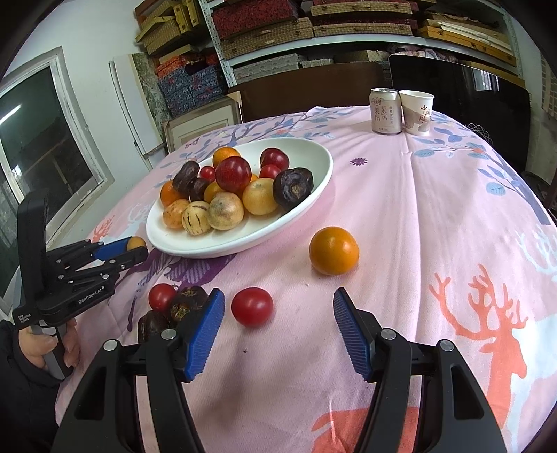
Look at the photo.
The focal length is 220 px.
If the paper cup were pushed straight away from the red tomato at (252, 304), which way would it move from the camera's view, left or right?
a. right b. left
a
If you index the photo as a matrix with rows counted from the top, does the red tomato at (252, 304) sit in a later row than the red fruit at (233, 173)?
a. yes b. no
a
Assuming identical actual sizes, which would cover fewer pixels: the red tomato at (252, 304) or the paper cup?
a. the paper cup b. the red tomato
a
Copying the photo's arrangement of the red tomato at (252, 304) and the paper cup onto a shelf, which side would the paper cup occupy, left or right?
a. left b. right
b
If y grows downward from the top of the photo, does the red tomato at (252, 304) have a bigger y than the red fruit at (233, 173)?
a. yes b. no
a
